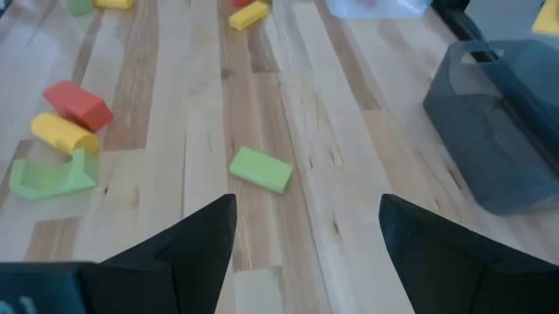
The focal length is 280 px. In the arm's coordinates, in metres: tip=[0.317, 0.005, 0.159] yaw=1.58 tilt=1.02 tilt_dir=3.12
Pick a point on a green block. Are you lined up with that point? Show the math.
Green block: pixel (255, 167)
Where the gripper would land, going straight down: (288, 299)
Offset right in the picture ≈ -0.034 m
Offset up in the picture ≈ 0.122 m
Picture right, in the arm's axes = (cos(yaw), sin(yaw)) = (cos(1.58), sin(1.58)) = (-0.009, 1.000)
Picture up, in the arm's axes = (-sin(yaw), cos(yaw)) = (-1.000, -0.009)
Move = offset right × picture right + offset up × picture up = -0.034 × (-0.009, 1.000) + 0.122 × (-1.000, -0.009) = (-0.122, -0.035) m
Goal = tip + move = (0.317, 0.005) + (-0.122, -0.035) = (0.195, -0.030) m
Length of the move = √((-0.122)² + (-0.035)²) = 0.127 m
Lined up (within 0.02 m)? 0.127 ≥ 0.02, so no
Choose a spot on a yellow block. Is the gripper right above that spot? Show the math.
Yellow block: pixel (66, 136)
Where the gripper would land, going straight down: (288, 299)
Offset right in the picture ≈ -0.228 m
Offset up in the picture ≈ 0.140 m
Picture right, in the arm's axes = (cos(yaw), sin(yaw)) = (cos(1.58), sin(1.58)) = (-0.009, 1.000)
Picture up, in the arm's axes = (-sin(yaw), cos(yaw)) = (-1.000, -0.009)
Move = offset right × picture right + offset up × picture up = -0.228 × (-0.009, 1.000) + 0.140 × (-1.000, -0.009) = (-0.138, -0.229) m
Goal = tip + move = (0.317, 0.005) + (-0.138, -0.229) = (0.179, -0.224) m
Length of the move = √((-0.138)² + (-0.229)²) = 0.267 m
Lined up (within 0.02 m)? 0.267 ≥ 0.02, so no
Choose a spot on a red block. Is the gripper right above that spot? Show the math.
Red block: pixel (80, 105)
Where the gripper would land, going straight down: (288, 299)
Offset right in the picture ≈ -0.227 m
Offset up in the picture ≈ 0.179 m
Picture right, in the arm's axes = (cos(yaw), sin(yaw)) = (cos(1.58), sin(1.58)) = (-0.009, 1.000)
Picture up, in the arm's axes = (-sin(yaw), cos(yaw)) = (-1.000, -0.009)
Move = offset right × picture right + offset up × picture up = -0.227 × (-0.009, 1.000) + 0.179 × (-1.000, -0.009) = (-0.177, -0.229) m
Goal = tip + move = (0.317, 0.005) + (-0.177, -0.229) = (0.140, -0.224) m
Length of the move = √((-0.177)² + (-0.229)²) = 0.289 m
Lined up (within 0.02 m)? 0.289 ≥ 0.02, so no
